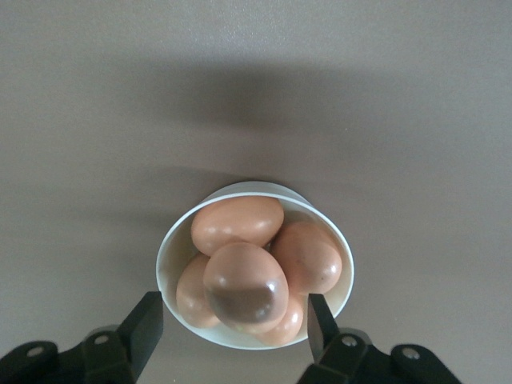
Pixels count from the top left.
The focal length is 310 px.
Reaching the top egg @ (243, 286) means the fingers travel 0.4 centimeters to the right, 1.5 centimeters up and 1.1 centimeters back.
